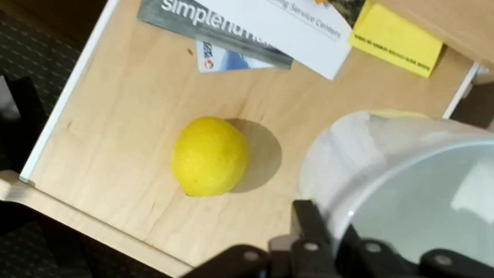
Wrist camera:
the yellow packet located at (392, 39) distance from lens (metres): 0.411
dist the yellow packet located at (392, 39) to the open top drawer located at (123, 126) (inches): 10.8
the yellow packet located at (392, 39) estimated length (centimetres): 8.9
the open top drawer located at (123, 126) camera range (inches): 16.4
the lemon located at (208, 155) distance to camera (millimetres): 366
